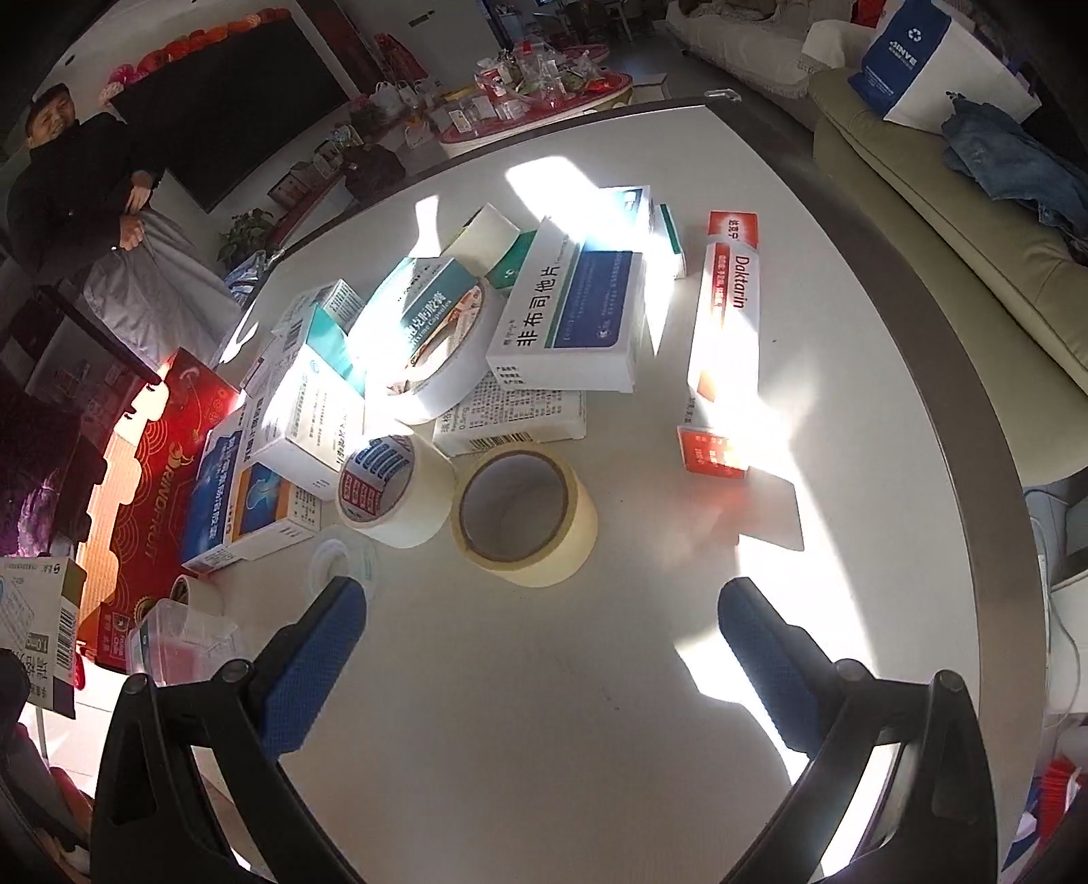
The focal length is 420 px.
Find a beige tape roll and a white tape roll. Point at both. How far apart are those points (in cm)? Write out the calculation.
Beige tape roll: at (523, 520), depth ≈ 17.0 cm
White tape roll: at (428, 397), depth ≈ 18.8 cm
Offset in the image plane ≈ 7.0 cm
Depth offset = 18.8 - 17.0 = 1.8 cm
Distance = √(offset in the image plane² + depth offset²) = √(7.0² + 1.8²) = 7.2 cm
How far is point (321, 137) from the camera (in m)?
2.001
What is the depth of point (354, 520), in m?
0.167
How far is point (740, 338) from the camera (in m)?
0.135
